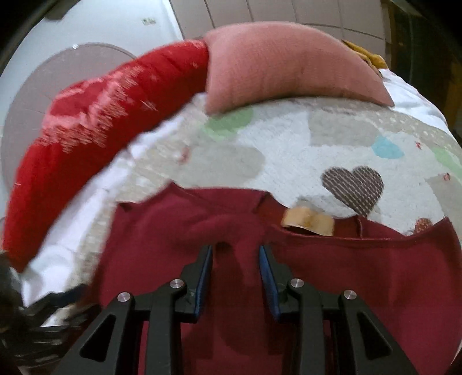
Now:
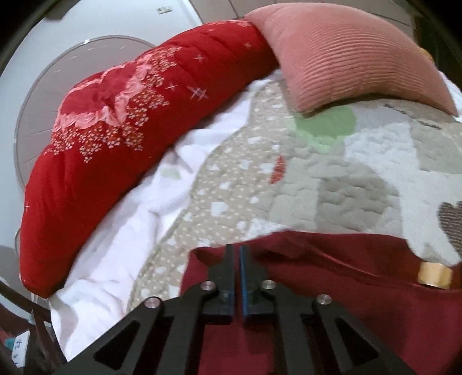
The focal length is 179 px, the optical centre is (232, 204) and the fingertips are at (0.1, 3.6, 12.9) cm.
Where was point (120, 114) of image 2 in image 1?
[93, 119]
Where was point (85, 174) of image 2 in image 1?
[64, 162]
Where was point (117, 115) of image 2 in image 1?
[90, 120]
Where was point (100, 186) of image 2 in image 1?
[73, 171]
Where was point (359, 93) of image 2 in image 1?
[266, 95]
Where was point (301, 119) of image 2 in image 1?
[210, 120]
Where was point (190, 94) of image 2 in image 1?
[144, 107]
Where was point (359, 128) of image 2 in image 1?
[254, 121]
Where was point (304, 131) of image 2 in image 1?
[208, 128]
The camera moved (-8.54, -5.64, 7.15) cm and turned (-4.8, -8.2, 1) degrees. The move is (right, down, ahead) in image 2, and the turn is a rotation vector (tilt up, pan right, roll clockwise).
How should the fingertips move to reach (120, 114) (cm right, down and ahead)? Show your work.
Same point in image 1: (93, 119)
Lens distortion: too large to triangulate
Depth by eye ≈ 20.3 cm
Right of the camera ≈ -16.8 cm
Down from the camera ≈ -13.6 cm
Offset = (right, down, depth) − fingertips = (-16.8, -13.6, 20.3) − (0.1, 3.6, 12.9) = (-16.9, -17.2, 7.4) cm
Would closing now pinch that exact spot? no
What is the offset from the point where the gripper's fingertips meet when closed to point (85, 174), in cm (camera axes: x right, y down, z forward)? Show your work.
Same point in image 1: (64, 162)
Lens distortion: too large to triangulate
Depth by eye ≈ 18.6 cm
Right of the camera ≈ -20.6 cm
Down from the camera ≈ -4.2 cm
Offset = (right, down, depth) − fingertips = (-20.6, -4.2, 18.6) − (0.1, 3.6, 12.9) = (-20.7, -7.8, 5.7) cm
Would closing now pinch that exact spot? no
